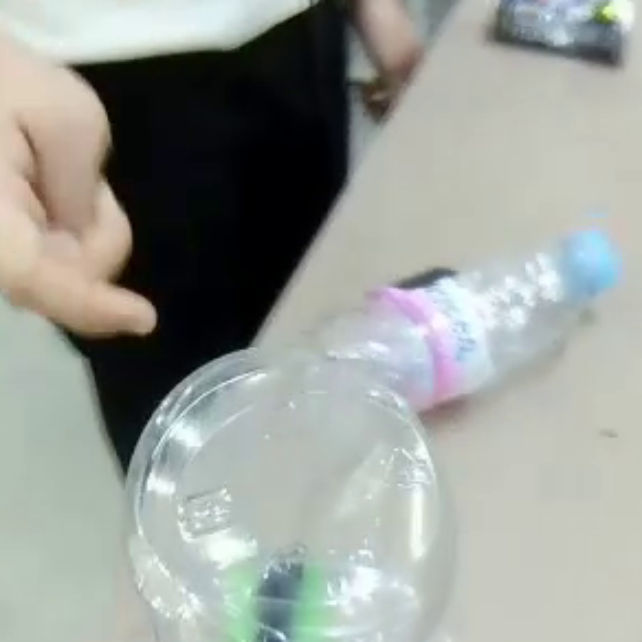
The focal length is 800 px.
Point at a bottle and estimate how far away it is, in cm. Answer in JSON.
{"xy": [445, 333], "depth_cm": 31.6}
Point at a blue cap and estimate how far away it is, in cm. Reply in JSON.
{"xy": [590, 256], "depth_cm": 35.0}
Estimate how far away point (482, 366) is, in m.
0.325
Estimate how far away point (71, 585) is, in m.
1.304
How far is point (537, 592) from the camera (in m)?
0.291
